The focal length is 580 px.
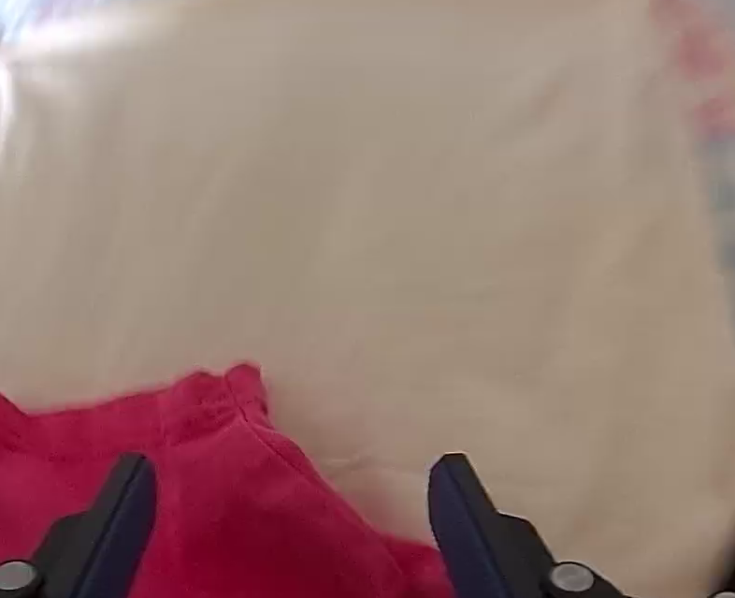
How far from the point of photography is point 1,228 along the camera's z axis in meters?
0.246

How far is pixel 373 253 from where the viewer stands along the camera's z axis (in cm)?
19.6

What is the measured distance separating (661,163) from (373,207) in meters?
0.112

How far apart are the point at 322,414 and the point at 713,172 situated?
17.1 centimetres

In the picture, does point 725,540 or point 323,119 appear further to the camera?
point 323,119

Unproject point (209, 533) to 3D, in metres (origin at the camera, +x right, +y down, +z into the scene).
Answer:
(-0.040, 0.062, 0.138)

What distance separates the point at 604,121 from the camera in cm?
21.1

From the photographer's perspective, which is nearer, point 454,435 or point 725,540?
point 725,540

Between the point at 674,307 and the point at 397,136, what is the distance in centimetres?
12.4

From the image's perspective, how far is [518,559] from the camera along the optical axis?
0.079 meters

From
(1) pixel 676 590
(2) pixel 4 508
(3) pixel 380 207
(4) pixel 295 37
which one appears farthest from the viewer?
(4) pixel 295 37

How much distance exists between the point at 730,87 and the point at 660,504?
0.641 feet

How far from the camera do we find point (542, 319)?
17.1 centimetres

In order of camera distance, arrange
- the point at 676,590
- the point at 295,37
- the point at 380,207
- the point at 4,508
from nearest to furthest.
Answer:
the point at 676,590 < the point at 4,508 < the point at 380,207 < the point at 295,37

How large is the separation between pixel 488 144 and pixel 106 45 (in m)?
0.276

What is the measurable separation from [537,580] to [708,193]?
169 millimetres

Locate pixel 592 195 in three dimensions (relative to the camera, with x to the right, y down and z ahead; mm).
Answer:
(80, -37, 192)

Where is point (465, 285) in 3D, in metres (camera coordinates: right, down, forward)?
(0.031, -0.004, 0.182)

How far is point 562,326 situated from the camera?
0.551ft

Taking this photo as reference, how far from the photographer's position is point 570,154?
0.669 feet

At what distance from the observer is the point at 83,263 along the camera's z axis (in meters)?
0.220

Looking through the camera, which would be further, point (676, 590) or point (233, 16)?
point (233, 16)

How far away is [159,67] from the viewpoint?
0.975ft
